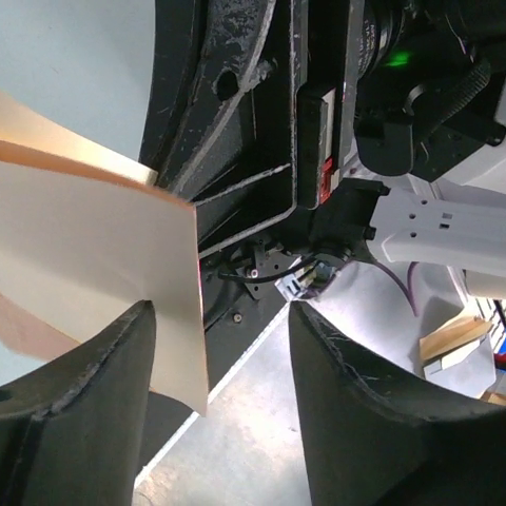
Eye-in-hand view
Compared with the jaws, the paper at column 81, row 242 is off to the left.
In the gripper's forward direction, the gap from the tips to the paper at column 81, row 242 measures 0.7 centimeters.
